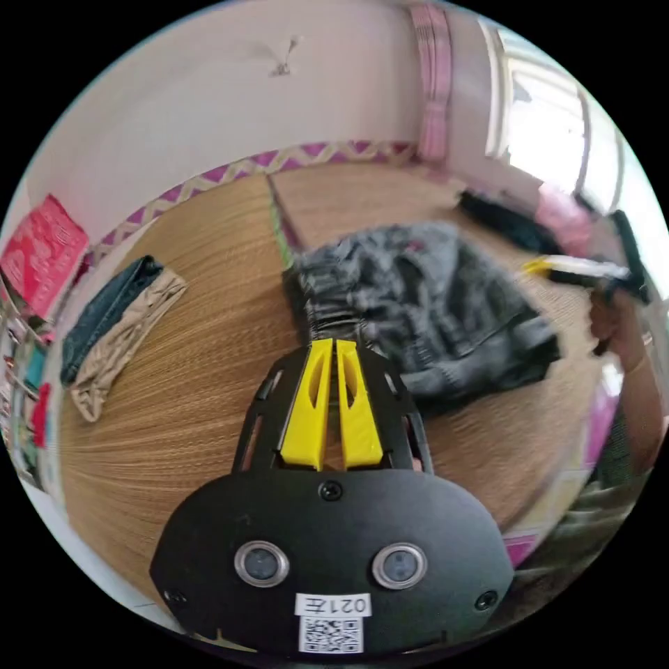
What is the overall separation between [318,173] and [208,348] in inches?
55.57

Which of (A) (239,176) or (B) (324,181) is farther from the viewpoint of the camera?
(A) (239,176)

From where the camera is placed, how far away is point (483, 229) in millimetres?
519

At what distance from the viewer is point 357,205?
618 millimetres

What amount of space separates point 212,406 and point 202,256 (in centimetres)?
48.0

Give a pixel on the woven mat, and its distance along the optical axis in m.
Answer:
(194, 390), 0.249 m

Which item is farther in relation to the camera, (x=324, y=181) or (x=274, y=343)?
(x=324, y=181)

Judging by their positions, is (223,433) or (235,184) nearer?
(223,433)

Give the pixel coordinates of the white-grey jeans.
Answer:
[425, 313]

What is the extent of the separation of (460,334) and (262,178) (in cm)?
172.2

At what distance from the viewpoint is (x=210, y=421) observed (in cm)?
22.4

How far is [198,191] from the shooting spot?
1.23 metres

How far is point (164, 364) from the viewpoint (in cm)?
27.7

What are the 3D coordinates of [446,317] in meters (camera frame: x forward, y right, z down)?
(0.271, 0.168, -0.036)

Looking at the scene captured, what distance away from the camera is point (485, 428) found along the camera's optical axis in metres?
0.20

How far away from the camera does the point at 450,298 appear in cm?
28.5

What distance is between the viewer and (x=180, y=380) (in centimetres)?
26.0

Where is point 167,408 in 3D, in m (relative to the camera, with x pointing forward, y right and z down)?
(0.232, -0.266, 0.107)

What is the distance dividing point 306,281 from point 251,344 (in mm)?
128
